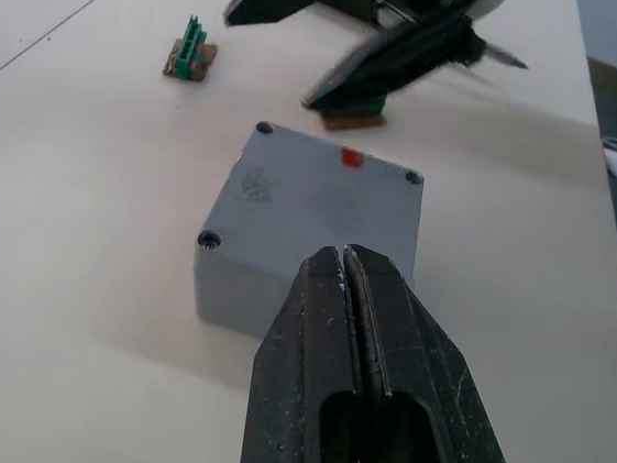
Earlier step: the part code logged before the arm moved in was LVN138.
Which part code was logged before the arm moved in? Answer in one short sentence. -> The logged part code was LVN138.
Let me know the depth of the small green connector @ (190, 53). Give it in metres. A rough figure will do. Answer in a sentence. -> It's 0.23 m away.
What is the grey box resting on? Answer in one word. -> Table
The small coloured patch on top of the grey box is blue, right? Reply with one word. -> Red
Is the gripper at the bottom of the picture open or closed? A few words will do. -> It looks closed.
